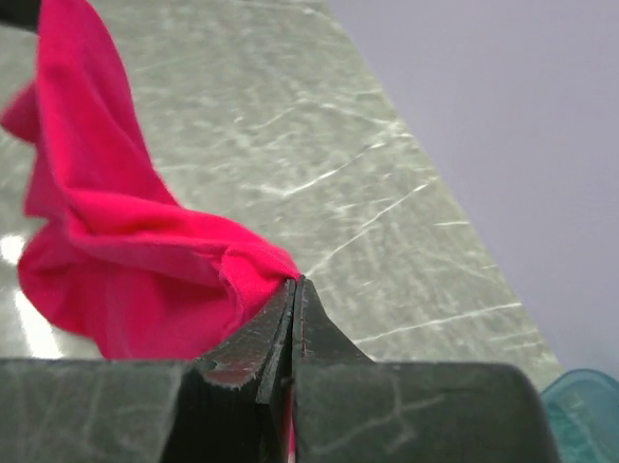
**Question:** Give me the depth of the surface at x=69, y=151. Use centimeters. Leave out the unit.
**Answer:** 24.1

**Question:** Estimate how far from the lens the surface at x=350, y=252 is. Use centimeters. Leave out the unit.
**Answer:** 60.7

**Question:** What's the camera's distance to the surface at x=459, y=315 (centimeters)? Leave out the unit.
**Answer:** 60.9

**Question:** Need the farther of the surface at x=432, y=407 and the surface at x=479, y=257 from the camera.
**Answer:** surface at x=479, y=257

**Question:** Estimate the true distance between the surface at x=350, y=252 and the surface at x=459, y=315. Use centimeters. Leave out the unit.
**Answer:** 18.7

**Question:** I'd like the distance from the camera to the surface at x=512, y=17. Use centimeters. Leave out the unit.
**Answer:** 50.4

